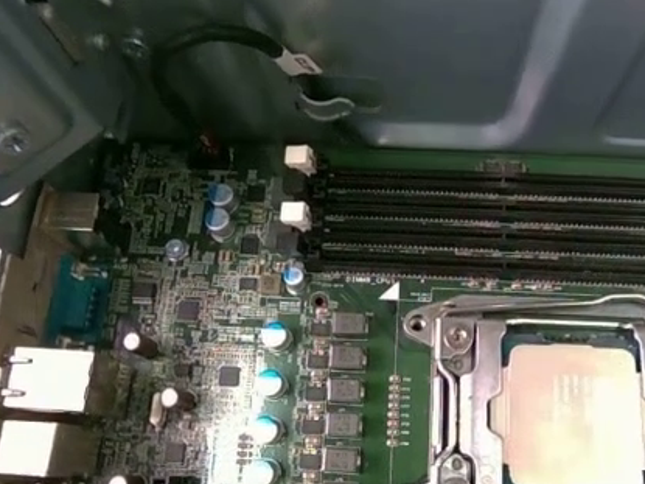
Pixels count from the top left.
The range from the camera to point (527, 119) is 7.8 inches.
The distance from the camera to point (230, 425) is 7.5 inches.
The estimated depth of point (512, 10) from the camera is 6.2 inches.
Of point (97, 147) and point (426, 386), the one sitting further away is point (97, 147).
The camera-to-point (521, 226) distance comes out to 7.9 inches.
